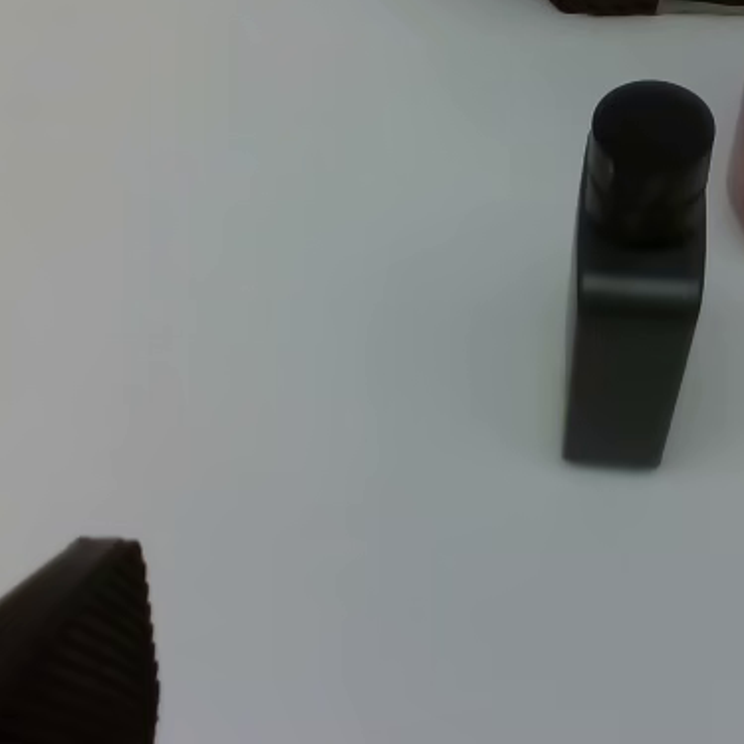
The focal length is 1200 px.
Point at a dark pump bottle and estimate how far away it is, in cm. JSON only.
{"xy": [639, 213], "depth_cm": 30.5}
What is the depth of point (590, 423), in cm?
36.2
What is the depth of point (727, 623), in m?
0.35
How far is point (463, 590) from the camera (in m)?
0.36
